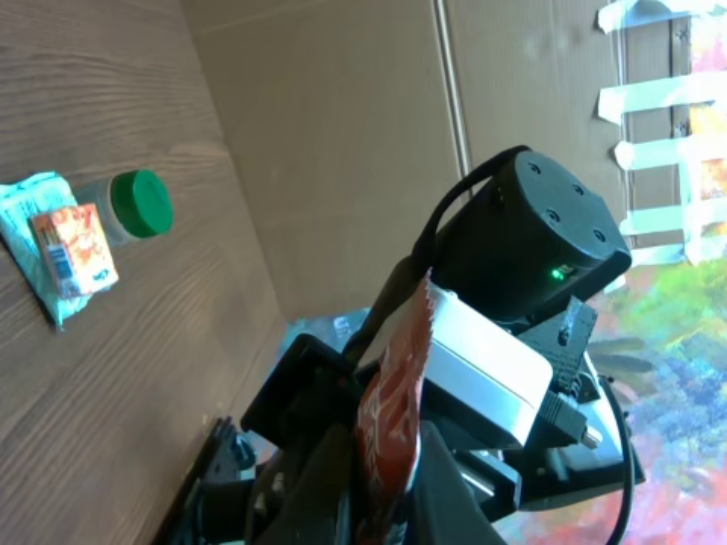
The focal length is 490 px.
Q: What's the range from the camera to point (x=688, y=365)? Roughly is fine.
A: Approximately 108 centimetres.
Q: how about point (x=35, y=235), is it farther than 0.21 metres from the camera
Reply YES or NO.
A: YES
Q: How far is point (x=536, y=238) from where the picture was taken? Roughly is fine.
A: Maybe 19 centimetres.
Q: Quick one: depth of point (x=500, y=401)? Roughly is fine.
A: Point (x=500, y=401) sits about 13 centimetres away.
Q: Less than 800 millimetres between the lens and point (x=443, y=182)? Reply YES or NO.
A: NO
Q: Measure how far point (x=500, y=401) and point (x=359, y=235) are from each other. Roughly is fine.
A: Roughly 88 centimetres.
